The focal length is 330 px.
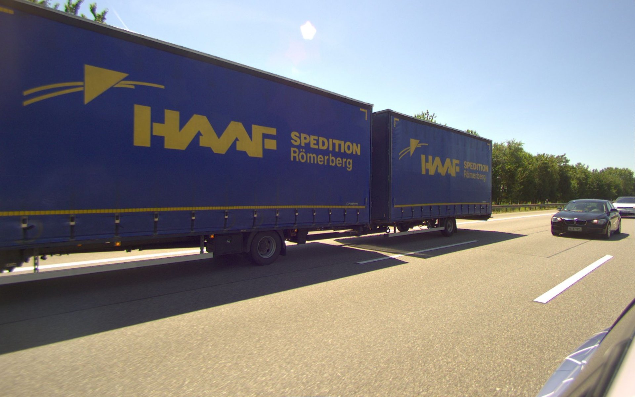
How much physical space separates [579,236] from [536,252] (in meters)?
5.49

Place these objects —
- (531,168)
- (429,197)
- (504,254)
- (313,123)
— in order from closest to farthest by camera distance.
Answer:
(313,123) → (504,254) → (429,197) → (531,168)

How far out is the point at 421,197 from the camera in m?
10.9

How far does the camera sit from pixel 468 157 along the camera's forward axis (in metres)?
13.2

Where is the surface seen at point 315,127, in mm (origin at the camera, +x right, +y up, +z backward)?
(60, 1543, -7818)

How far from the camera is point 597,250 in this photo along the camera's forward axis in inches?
347

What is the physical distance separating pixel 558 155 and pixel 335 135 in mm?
76456

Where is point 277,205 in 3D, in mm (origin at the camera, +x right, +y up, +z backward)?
(-771, -224, -7009)

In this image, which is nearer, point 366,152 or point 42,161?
point 42,161

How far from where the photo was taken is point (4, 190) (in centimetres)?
440

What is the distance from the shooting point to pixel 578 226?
12.3 m

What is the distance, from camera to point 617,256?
8034 millimetres

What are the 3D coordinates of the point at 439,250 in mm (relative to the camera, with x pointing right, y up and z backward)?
(3394, -1441, -8860)

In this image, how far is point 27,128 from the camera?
4.55m

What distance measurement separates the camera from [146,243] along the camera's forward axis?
19.0 ft

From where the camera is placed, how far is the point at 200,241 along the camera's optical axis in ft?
21.9

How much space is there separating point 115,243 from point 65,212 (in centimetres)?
118

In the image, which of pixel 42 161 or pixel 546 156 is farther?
pixel 546 156

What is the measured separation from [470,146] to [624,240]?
18.9 feet

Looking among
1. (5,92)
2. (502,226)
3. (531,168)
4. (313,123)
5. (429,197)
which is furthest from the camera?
(531,168)

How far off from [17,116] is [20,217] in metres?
1.33

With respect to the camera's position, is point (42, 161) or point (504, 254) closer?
point (42, 161)

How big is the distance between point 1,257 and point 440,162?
11.6 meters
